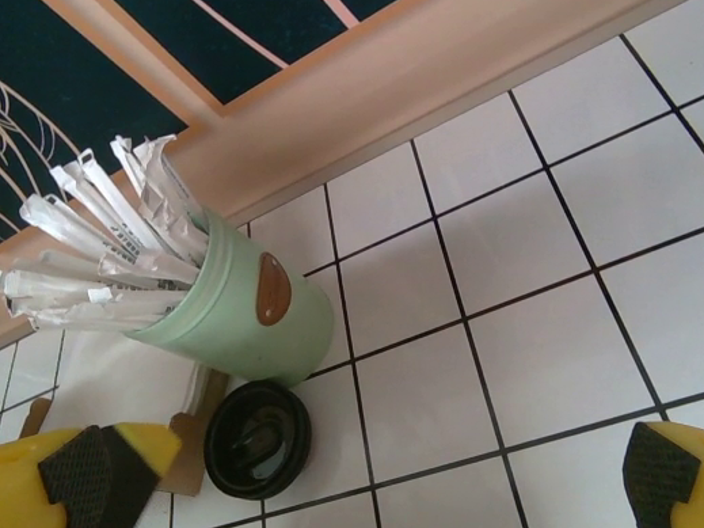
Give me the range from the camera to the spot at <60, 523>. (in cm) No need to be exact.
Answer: approximately 8 cm
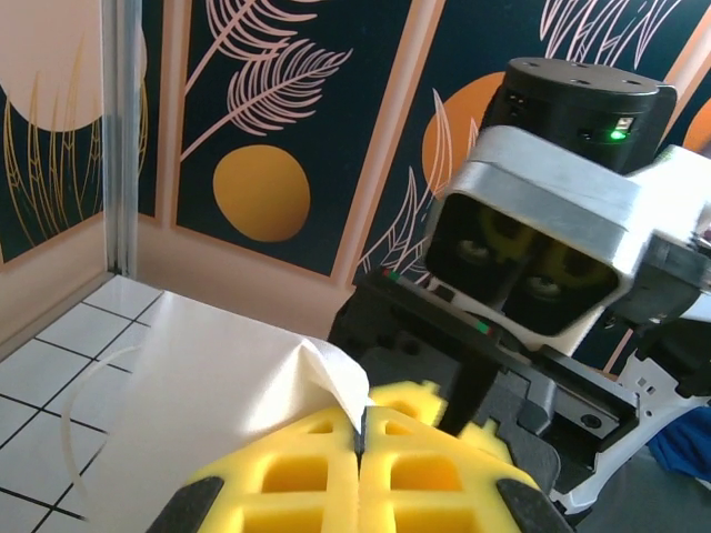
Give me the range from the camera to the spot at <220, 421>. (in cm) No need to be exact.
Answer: approximately 9 cm
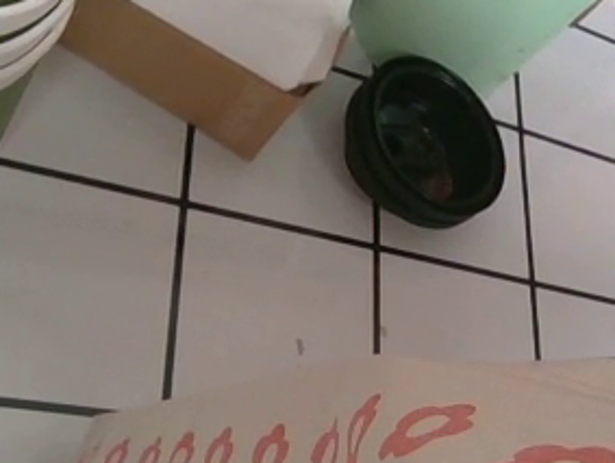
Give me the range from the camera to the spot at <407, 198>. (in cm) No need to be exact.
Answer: approximately 42 cm
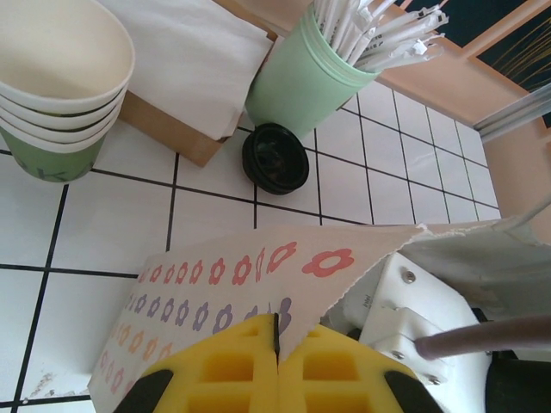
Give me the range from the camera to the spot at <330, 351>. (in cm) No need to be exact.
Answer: approximately 7 cm
